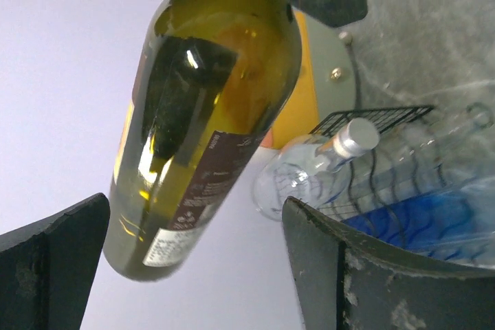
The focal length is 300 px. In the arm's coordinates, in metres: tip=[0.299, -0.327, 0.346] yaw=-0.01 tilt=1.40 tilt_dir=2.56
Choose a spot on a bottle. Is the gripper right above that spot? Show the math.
Bottle: at (221, 61)
Where the gripper would land: right of the image
Error right in the image: about 0.017 m, after correcting for the viewing angle (in raw pixels, the point is left of the landing spot)
Error up in the image: about 0.066 m
Image right, in the arm's axes = (cos(yaw), sin(yaw)) = (cos(-0.01), sin(-0.01)) = (1.000, -0.010)
Image up, in the arm's axes = (-sin(yaw), cos(yaw)) = (0.010, 1.000)
Move = error right * image right + error up * image up = 0.017 * (1.000, -0.010) + 0.066 * (0.010, 1.000) = (0.018, 0.066) m
Target = tip + move = (0.299, -0.327) + (0.018, 0.066) = (0.317, -0.261) m
Distance to move = sqrt(0.018^2 + 0.066^2) = 0.068 m
Lined up (within 0.02 m)? 0.068 >= 0.02, so no
